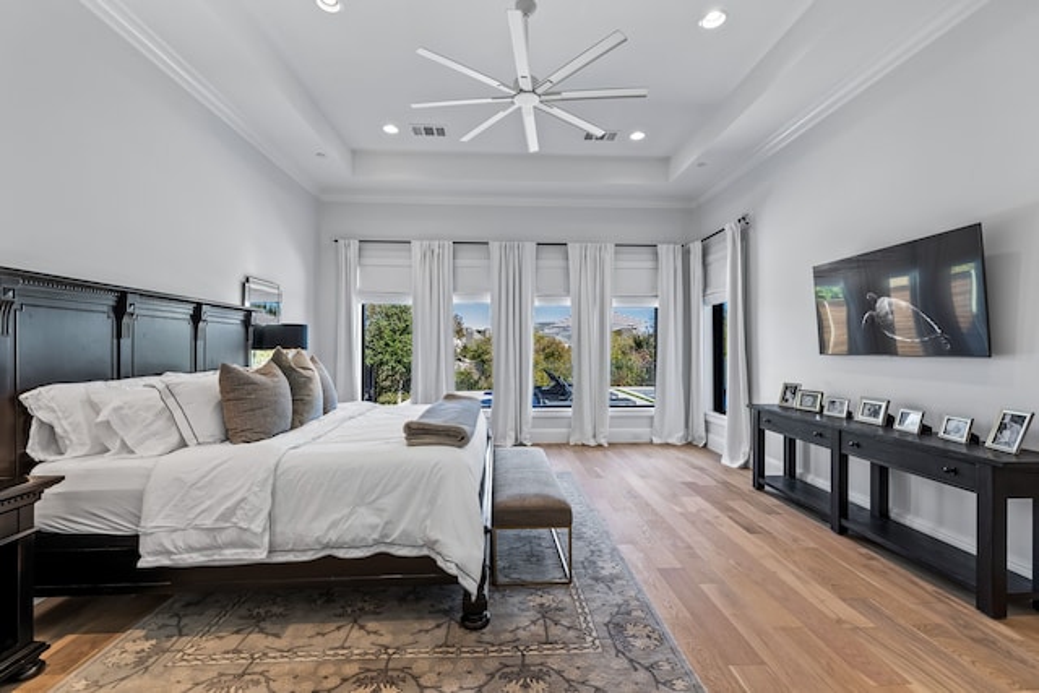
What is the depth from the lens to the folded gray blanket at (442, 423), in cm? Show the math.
Edge pixels: (405, 423), (477, 423)
Real span across the line of sight ≈ 35.8 cm
Span in the image = 477 - 405 = 72 px
Focal length ≈ 470 px
Depth = focal length × real span / span in the image = 470 × 35.8 / 72 = 233.7 cm
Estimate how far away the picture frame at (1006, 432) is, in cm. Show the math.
Edge pixels: (1017, 410), (1000, 451)
Real span across the line of sight ≈ 22.4 cm
Span in the image = √((1017 - 1000)² + (451 - 410)²) = 44 px
Depth = focal length × real span / span in the image = 470 × 22.4 / 44 = 239.3 cm
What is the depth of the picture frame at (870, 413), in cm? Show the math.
Edge pixels: (857, 408), (888, 414)
Real span across the line of sight ≈ 21.6 cm
Span in the image = √((888 - 857)² + (414 - 408)²) = 32 px
Depth = focal length × real span / span in the image = 470 × 21.6 / 32 = 317.2 cm
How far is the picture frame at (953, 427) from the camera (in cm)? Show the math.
Edge pixels: (938, 431), (970, 436)
Real span across the line of sight ≈ 18.4 cm
Span in the image = √((970 - 938)² + (436 - 431)²) = 32 px
Depth = focal length × real span / span in the image = 470 × 18.4 / 32 = 270.2 cm
